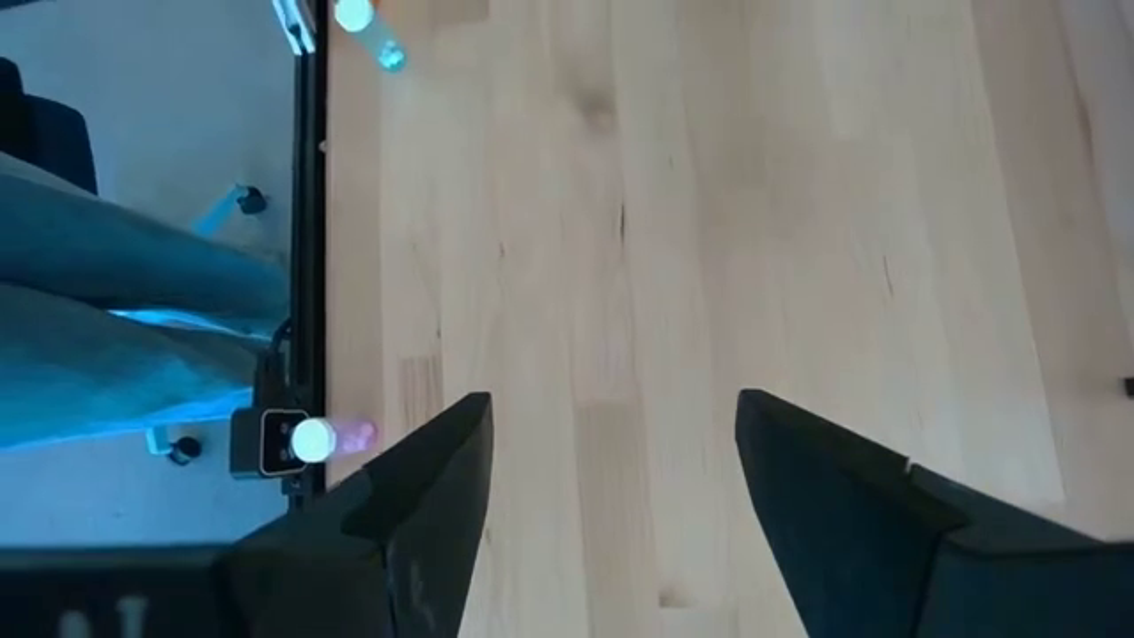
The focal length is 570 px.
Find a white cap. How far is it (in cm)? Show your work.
Location: (312, 435)
Edge pixels: (291, 440), (335, 440)
Span in pixels = 335 - 291 = 44 px
Physical span ~ 2.9 cm
Distance = focal length * physical span / span in pixels = 570 * 2.9 / 44 = 37.6 cm
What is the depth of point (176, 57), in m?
1.551
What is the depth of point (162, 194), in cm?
150.0
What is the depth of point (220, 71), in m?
1.511
